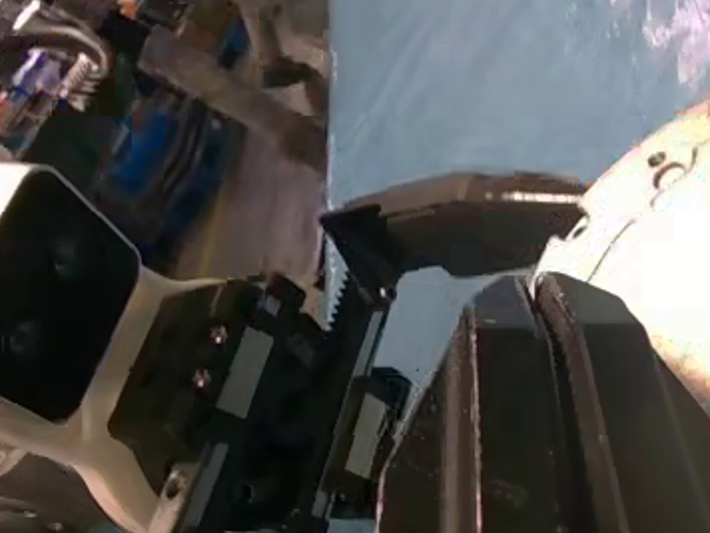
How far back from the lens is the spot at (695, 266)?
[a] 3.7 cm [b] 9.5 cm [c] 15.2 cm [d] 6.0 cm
[b]
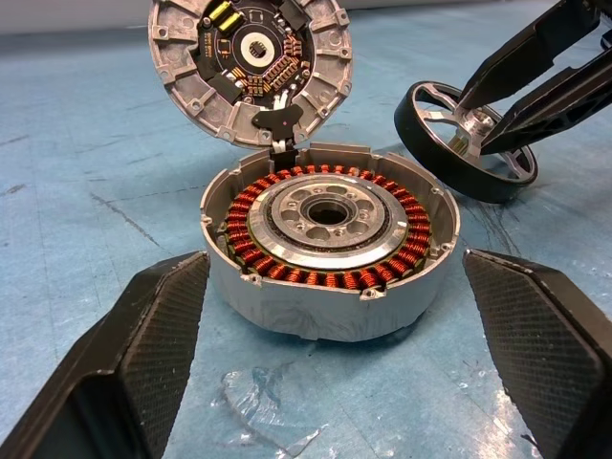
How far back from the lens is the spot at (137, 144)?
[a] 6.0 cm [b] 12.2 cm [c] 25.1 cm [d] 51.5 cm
[c]
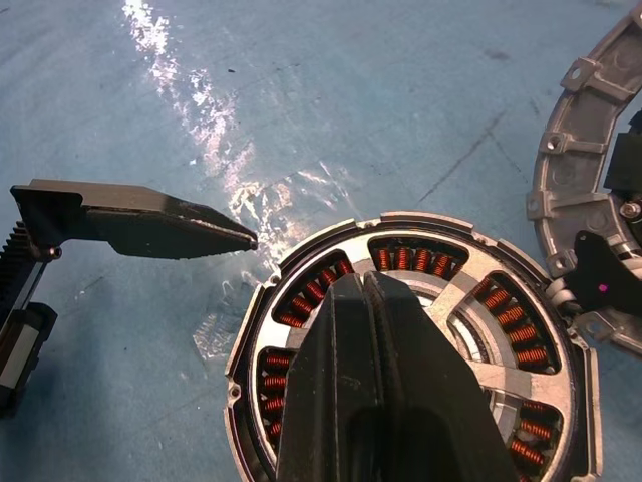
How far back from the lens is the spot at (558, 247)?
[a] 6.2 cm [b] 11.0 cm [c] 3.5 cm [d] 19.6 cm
[b]
